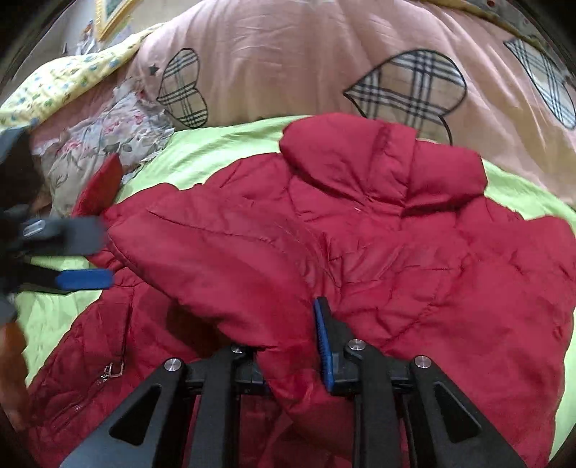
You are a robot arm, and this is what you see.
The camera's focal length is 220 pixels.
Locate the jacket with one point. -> (413, 259)
